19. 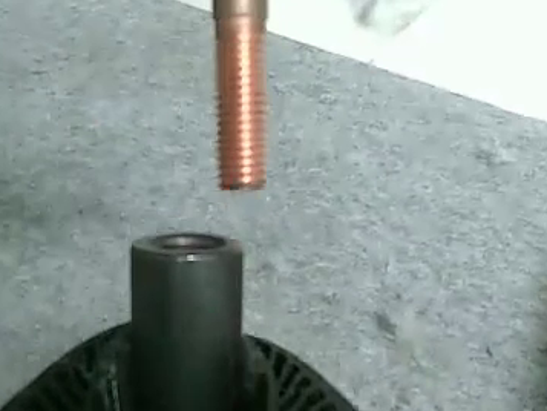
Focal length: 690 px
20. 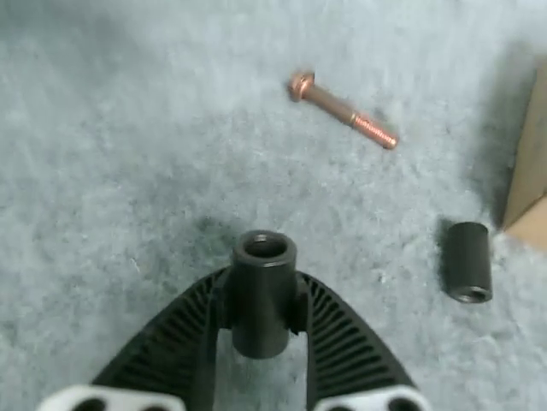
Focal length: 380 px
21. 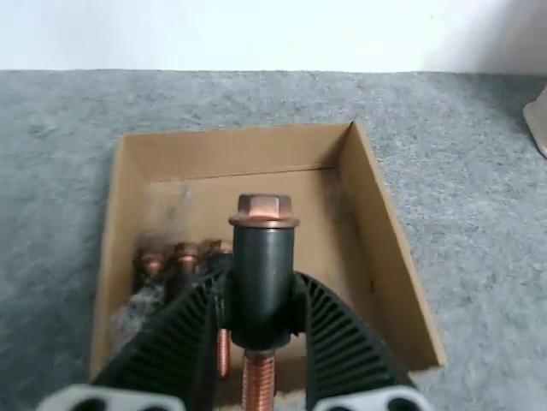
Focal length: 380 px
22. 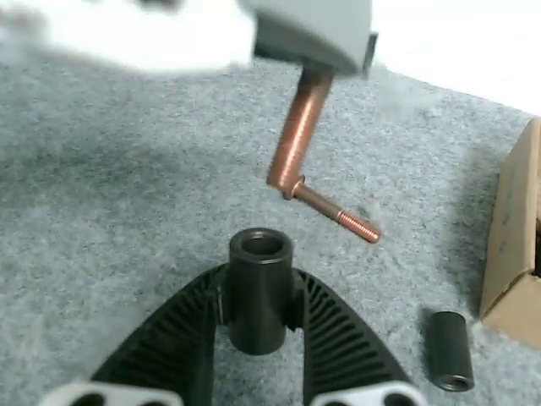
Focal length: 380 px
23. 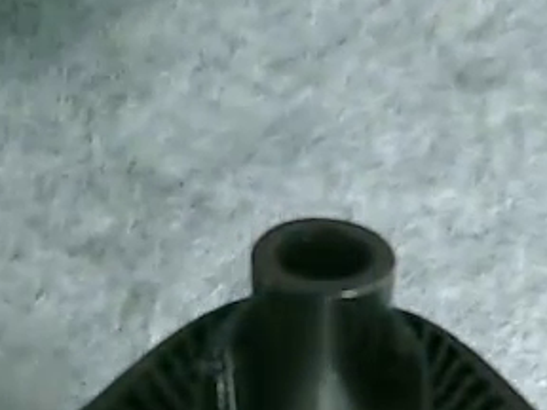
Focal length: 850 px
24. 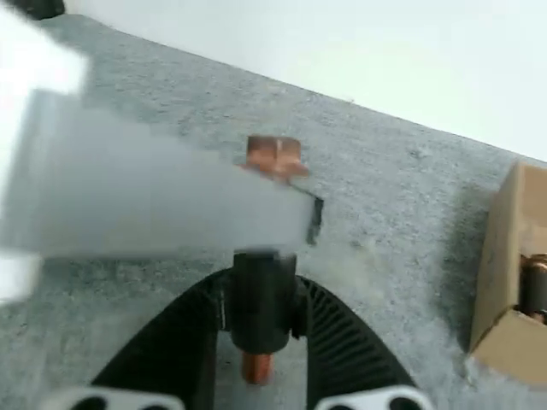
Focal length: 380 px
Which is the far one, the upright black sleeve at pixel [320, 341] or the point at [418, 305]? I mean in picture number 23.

the point at [418, 305]

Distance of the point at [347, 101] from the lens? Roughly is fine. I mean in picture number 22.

approximately 373 mm

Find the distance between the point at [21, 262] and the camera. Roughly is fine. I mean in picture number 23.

approximately 233 mm

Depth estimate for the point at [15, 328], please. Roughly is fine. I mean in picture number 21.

approximately 227 mm

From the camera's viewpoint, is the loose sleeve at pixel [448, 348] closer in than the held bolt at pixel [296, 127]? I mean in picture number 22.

no

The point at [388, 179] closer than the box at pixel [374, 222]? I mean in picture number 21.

no

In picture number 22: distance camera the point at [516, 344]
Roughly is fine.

approximately 202 mm

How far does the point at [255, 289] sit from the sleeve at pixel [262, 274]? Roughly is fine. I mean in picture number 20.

approximately 6 mm

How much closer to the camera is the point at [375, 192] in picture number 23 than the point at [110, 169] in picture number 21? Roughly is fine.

62 mm

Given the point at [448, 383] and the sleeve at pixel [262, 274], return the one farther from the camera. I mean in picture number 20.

the point at [448, 383]

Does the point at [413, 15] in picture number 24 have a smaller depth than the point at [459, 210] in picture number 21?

no

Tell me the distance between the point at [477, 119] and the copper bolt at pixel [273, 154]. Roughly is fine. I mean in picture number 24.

approximately 383 mm

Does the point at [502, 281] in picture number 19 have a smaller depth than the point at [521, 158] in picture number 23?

no

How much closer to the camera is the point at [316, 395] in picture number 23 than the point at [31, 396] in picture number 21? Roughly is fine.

95 mm

